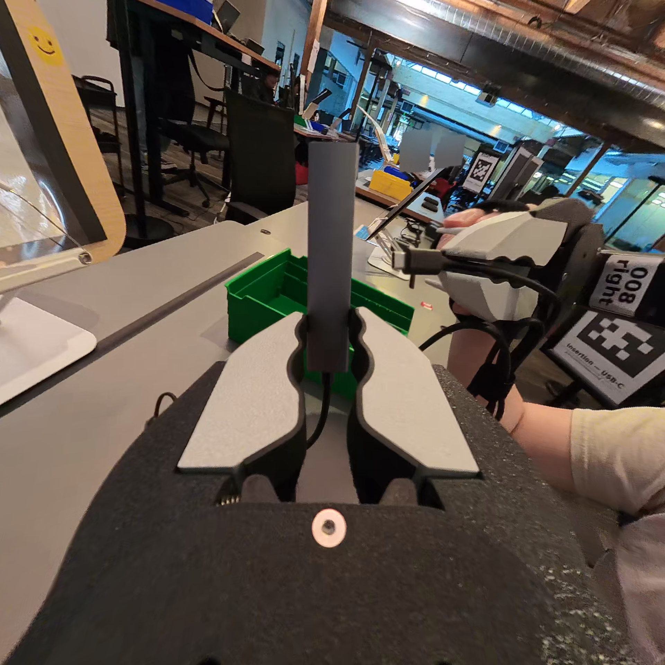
Query: camera-to-surface at (145, 129) minus camera-to-surface at (620, 634)?
Result: 75.3 inches
Query: camera-to-surface at (590, 316) minus camera-to-surface at (473, 441)?
Result: 25.7 inches
Query: camera-to-surface at (581, 82) minus camera-to-surface at (441, 252)?
Result: 167.4 inches
Query: Could you estimate how far the surface at (278, 233) is from the camera?
Result: 37.4 inches
Query: Measure how far the surface at (473, 441) and the surface at (590, 316) are from each other.
Result: 35.9 inches
Query: The surface at (620, 634) and the surface at (145, 129): distance?
Result: 126.4 inches
